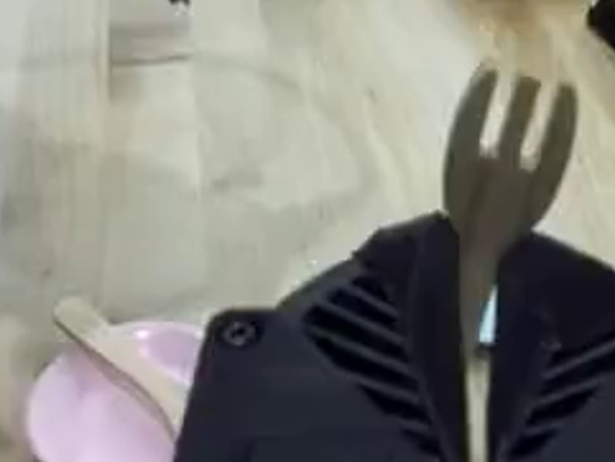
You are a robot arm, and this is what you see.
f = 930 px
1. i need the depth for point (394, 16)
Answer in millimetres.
637
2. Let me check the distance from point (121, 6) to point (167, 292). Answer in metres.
0.271
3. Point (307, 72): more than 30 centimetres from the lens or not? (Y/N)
Y
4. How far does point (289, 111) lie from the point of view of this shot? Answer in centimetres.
54.8
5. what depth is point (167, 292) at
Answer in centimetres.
43.8
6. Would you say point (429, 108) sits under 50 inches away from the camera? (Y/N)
Y
